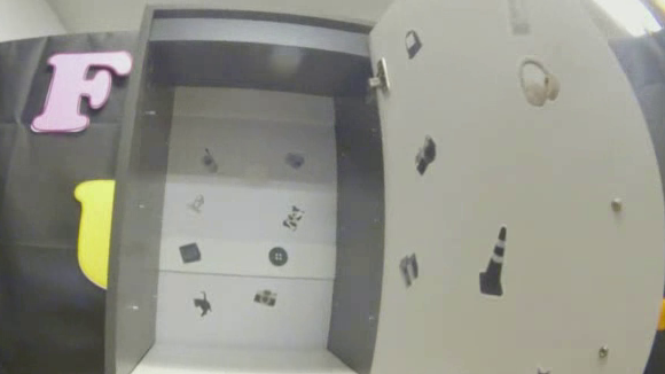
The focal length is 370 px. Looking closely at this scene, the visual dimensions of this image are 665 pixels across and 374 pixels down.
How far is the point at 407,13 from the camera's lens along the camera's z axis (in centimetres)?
45.2

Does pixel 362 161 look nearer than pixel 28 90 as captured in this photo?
Yes

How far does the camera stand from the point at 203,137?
2.504ft

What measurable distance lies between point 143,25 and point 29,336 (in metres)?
0.880

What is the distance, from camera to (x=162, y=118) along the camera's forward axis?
0.647m

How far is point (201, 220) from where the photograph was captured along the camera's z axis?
0.713 meters

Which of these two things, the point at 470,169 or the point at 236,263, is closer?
the point at 470,169

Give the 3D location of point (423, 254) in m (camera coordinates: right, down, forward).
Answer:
(0.109, 0.082, 0.411)

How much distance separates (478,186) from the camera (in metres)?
0.332

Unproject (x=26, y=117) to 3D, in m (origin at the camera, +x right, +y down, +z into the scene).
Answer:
(-0.866, -0.280, 0.790)

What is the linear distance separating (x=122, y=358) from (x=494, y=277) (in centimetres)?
45.3

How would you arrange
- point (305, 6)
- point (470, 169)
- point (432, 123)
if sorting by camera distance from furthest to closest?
1. point (305, 6)
2. point (432, 123)
3. point (470, 169)

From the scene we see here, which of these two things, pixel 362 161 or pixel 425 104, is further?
pixel 362 161

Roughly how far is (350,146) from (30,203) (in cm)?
82.4

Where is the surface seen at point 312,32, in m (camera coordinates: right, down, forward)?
(-0.013, -0.311, 0.606)

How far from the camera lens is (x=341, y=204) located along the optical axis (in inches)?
30.50

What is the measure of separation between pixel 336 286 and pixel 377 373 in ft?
1.013

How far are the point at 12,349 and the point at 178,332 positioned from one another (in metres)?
0.512

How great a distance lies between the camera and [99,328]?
68.5 centimetres

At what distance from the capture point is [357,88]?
0.700m

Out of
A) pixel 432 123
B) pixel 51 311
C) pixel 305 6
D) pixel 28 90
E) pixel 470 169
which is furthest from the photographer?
pixel 305 6

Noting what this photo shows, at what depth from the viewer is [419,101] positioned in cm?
44.7

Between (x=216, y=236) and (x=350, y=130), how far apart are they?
0.371 meters
